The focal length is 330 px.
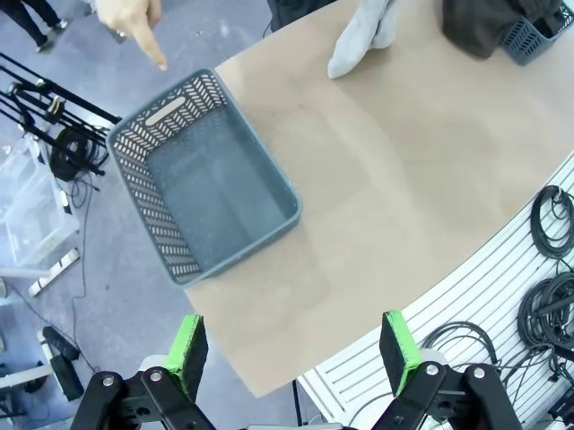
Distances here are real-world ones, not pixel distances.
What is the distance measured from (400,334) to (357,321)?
1.454 ft

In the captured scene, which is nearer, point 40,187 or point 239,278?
point 239,278

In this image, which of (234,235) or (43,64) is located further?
(43,64)

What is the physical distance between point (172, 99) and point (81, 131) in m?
0.899

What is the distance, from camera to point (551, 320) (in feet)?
1.907

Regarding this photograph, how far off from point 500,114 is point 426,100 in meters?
0.170

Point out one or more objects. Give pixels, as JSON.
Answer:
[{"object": "empty mesh basket", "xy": [174, 261]}]

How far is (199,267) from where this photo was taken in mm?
563

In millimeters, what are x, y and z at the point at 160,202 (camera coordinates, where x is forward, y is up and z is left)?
(570, 25, 232)

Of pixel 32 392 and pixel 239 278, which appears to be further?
pixel 32 392

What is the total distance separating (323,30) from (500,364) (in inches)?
34.15

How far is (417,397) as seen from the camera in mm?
81

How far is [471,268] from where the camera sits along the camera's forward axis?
2.120 ft

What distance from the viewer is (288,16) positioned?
0.848 metres

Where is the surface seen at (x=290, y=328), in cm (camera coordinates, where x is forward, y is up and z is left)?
(53.7, -19.3, -0.6)

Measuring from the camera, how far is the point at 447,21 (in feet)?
1.789

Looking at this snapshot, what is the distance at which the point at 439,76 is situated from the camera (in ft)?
1.873

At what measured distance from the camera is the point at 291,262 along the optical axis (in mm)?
553
